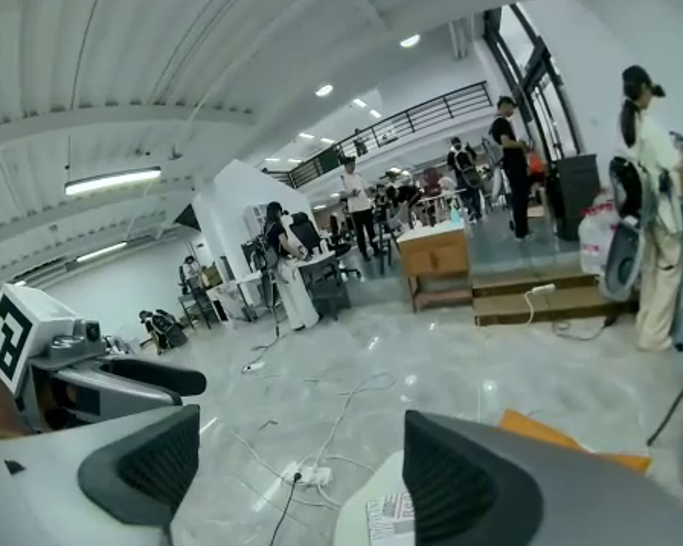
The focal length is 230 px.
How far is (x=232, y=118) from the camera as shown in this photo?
2.325 metres

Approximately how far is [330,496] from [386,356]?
3.665 feet

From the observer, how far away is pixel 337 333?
94.57 inches

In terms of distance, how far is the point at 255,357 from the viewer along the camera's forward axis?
233.7 centimetres

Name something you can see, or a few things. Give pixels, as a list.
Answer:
- book [387,537]

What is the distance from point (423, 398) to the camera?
1.216 metres

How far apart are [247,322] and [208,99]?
3332mm

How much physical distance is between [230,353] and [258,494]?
214.7 cm

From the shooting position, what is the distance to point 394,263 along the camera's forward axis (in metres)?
3.260

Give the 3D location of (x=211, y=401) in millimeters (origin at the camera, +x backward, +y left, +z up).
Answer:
(-1655, 1151, -1166)

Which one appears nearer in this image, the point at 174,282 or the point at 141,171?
the point at 141,171

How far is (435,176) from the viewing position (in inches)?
143.72

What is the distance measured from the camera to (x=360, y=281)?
9.800ft

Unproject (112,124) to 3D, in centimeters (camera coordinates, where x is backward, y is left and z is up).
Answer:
(-117.6, 181.6, 134.9)

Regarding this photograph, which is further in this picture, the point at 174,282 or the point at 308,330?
the point at 174,282

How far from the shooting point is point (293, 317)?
2.766m

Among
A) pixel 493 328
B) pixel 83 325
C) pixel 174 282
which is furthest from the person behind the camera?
pixel 174 282

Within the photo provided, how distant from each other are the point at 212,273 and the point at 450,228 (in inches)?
170.96
